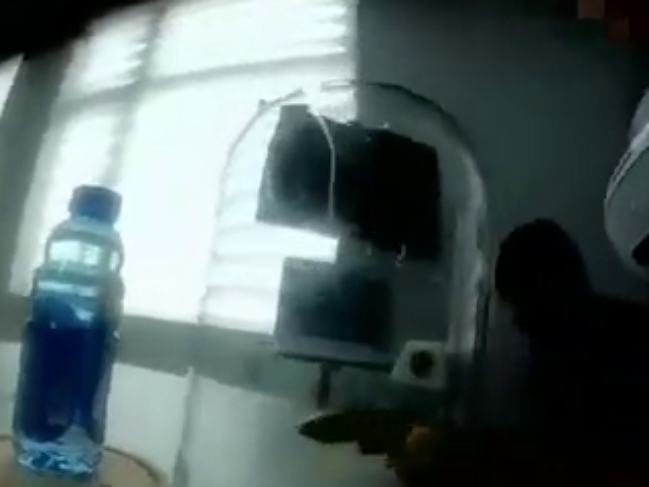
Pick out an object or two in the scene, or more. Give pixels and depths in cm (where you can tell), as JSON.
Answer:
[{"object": "blue Mizone bottle", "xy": [69, 339], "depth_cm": 24.0}, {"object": "clear glass dome cover", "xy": [329, 350]}]

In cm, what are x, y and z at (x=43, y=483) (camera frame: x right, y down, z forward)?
(-18.3, 15.9, 20.8)

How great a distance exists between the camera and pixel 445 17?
1.721 metres

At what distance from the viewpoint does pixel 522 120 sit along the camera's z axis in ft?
4.939

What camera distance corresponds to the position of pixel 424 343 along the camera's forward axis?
0.489 feet

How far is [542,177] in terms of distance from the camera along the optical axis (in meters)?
1.424

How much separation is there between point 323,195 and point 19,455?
10.97 inches

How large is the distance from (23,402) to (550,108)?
5.978 ft

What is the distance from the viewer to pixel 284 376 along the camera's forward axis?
145 mm

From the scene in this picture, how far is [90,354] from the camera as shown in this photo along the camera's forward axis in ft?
0.809

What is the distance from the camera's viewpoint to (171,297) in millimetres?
1672

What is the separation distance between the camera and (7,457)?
0.224 metres

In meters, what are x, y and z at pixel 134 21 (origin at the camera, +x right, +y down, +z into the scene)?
(-1.054, -1.419, 2.206)

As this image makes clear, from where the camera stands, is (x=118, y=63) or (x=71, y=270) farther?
(x=118, y=63)

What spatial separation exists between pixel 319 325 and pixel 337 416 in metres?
0.032

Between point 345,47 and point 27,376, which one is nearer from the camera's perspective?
point 27,376

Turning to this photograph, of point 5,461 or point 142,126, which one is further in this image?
point 142,126

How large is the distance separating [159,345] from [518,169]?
157.1 cm
